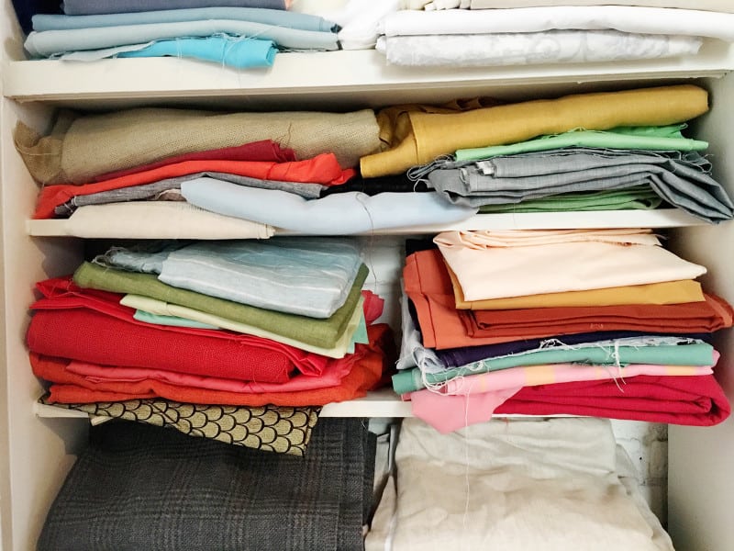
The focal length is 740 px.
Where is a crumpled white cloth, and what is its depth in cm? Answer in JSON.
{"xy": [530, 49], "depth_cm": 72.9}
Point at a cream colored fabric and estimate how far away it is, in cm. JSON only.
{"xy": [185, 135], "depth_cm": 80.7}
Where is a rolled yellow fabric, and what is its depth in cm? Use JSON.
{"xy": [528, 123], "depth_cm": 79.2}
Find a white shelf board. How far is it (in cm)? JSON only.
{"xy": [475, 222], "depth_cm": 80.3}
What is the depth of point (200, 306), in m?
0.796
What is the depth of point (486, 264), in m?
0.796
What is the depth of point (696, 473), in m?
0.910
